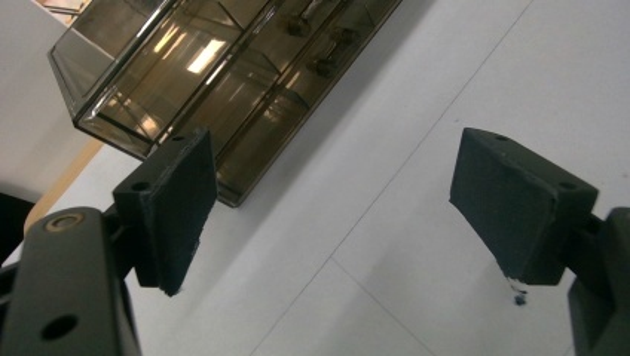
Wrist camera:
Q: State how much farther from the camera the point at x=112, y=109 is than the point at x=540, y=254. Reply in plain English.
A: Something like 6.5 cm.
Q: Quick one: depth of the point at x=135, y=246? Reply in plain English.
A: Its depth is about 7.3 cm.
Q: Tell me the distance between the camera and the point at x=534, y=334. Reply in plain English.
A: Maybe 11.5 cm.
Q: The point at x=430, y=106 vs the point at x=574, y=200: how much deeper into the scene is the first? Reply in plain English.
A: About 10.8 cm further away.
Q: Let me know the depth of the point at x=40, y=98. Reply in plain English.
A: That's 118.7 cm.
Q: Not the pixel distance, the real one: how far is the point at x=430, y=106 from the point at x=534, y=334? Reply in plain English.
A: Straight line: 11.5 cm.
